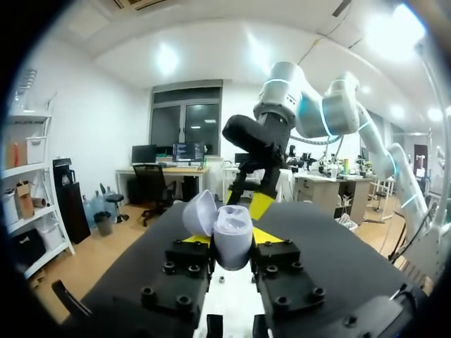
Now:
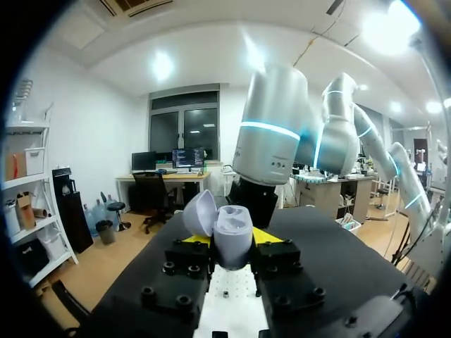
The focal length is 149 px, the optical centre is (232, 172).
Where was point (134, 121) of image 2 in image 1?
[136, 114]
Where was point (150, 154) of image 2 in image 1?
[150, 147]
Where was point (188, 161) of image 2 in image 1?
[188, 155]
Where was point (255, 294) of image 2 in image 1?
[252, 283]
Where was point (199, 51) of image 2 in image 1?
[203, 47]
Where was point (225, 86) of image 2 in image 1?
[228, 82]
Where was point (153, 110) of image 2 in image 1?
[155, 103]
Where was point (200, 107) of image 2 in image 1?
[202, 102]
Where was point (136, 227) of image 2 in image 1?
[134, 220]
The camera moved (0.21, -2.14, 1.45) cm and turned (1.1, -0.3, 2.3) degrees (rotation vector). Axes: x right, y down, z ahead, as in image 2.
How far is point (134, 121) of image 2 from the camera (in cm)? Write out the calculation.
Same point in image 1: (136, 114)
Lens distortion: too large to triangulate
Depth ≈ 257.6 cm
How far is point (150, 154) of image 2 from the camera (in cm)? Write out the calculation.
Same point in image 1: (150, 147)
Lens distortion: too large to triangulate
Depth ≈ 245.6 cm
